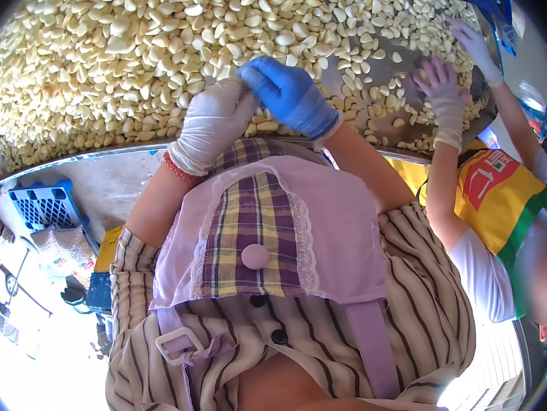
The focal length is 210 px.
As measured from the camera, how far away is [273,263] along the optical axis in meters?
0.146

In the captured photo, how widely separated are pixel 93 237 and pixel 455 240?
3038mm

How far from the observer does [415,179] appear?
1.810ft

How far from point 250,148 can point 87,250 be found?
8.943ft

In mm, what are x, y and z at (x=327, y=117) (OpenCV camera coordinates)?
(65, -105, 231)

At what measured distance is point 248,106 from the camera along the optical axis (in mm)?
231

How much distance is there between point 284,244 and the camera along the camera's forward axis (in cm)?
15.9

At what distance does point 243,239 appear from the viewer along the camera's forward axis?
0.152 meters

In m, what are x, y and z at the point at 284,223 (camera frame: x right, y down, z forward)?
(0.009, 0.015, 0.171)

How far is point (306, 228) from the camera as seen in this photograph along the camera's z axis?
167mm

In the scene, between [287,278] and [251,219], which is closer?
[287,278]

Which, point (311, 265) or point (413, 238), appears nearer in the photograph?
point (311, 265)

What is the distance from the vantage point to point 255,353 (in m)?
0.120

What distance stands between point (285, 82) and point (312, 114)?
49mm

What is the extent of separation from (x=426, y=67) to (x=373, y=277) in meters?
0.502

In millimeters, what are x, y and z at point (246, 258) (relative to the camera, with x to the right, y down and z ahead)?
(-18, 36, 139)

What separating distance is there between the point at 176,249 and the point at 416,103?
0.574 metres

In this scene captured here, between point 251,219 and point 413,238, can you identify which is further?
point 413,238

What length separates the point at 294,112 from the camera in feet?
0.739

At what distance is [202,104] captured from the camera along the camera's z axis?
0.211m

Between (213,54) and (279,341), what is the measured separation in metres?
0.382
